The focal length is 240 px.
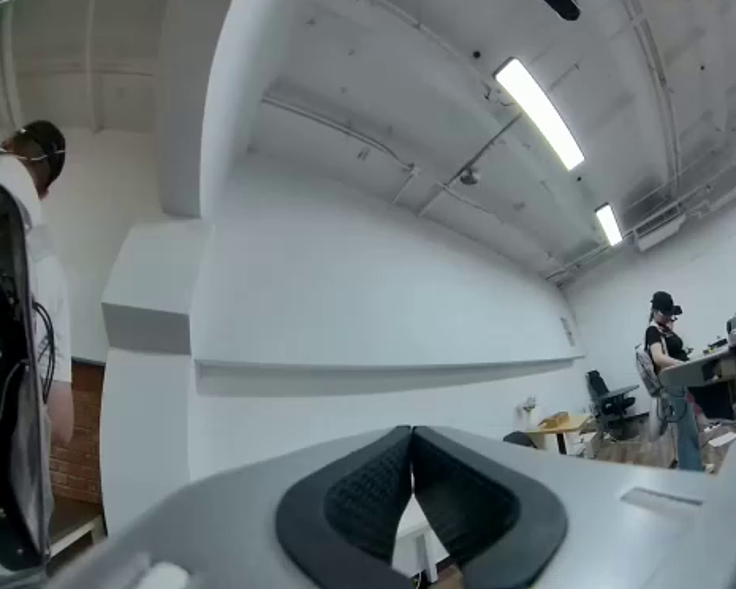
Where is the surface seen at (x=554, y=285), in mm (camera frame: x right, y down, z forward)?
(3912, -247, 4107)

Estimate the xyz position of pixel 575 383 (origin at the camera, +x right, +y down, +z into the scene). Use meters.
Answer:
(3.434, 1.491, 2.909)

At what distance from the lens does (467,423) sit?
5.559ft

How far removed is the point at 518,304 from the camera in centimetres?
273.8

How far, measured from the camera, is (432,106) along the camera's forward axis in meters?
1.710

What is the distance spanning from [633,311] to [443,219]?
169.06 inches

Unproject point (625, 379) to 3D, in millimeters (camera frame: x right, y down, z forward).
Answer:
(4740, 1541, 2709)

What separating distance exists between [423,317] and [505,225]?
181.3cm

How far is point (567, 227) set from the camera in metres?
2.944

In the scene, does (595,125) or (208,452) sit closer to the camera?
(208,452)

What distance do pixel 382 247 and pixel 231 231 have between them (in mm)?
1100

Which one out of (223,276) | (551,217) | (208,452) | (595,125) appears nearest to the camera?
(208,452)

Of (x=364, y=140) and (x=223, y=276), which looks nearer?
(x=223, y=276)

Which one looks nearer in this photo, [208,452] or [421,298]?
[208,452]

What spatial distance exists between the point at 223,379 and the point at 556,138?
2873 millimetres

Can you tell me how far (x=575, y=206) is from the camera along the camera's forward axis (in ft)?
8.461

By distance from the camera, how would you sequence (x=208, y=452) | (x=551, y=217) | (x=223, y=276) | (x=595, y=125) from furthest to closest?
(x=551, y=217) > (x=595, y=125) > (x=223, y=276) > (x=208, y=452)

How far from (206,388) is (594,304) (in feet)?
19.711

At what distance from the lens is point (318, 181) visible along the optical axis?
1979 mm

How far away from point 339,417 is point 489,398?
148.9cm

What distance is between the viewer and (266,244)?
1.470 metres

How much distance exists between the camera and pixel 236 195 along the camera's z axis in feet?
5.008

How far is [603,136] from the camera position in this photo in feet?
5.650
